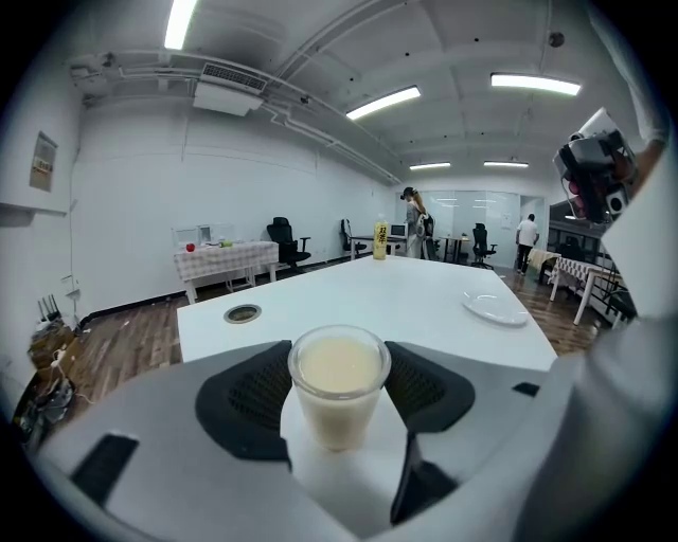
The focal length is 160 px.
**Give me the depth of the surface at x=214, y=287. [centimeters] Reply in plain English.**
Looking through the camera, the surface at x=214, y=287 is about 213.1cm away.

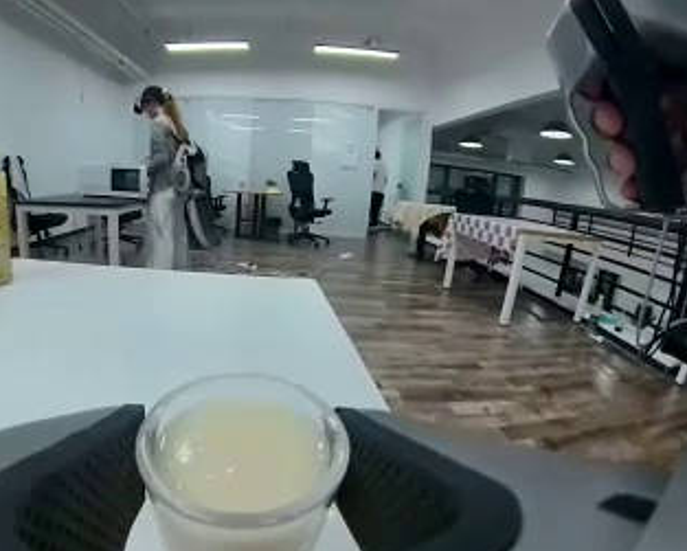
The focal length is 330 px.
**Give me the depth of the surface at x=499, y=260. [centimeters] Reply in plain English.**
Looking through the camera, the surface at x=499, y=260 is about 370.2cm away.

